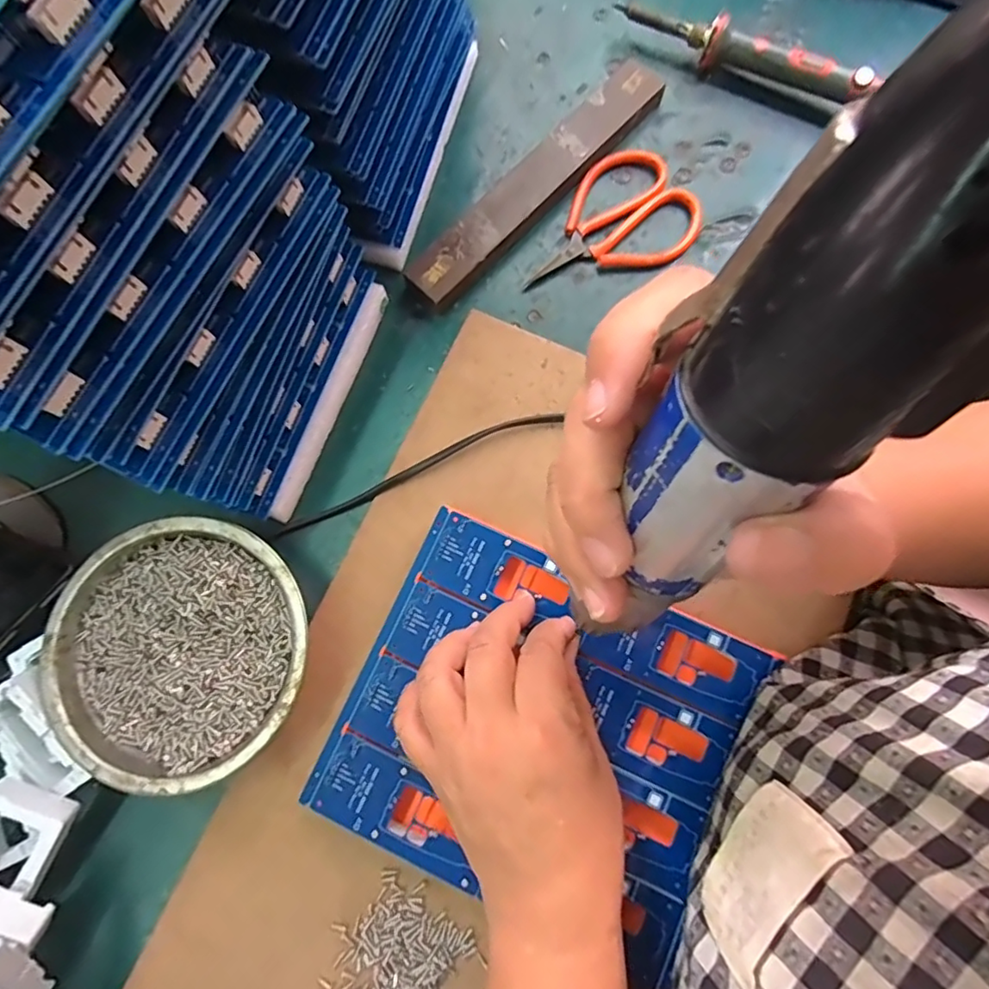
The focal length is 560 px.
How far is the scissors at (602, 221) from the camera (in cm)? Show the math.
Opposite edges: (524, 289), (698, 199)
True size across the line of sight ~ 12.2 cm
Apparent size = sqrt((698 - 524)**2 + (289 - 199)**2) = 196 px
Distance = focal length * true size / apparent size = 560 * 12.2 / 196 = 34.9 cm
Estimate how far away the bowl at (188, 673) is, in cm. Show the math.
Opposite edges: (172, 517), (172, 796)
True size across the line of sight ~ 14.3 cm
Apparent size = 796 - 517 = 279 px
Distance = focal length * true size / apparent size = 560 * 14.3 / 279 = 28.7 cm
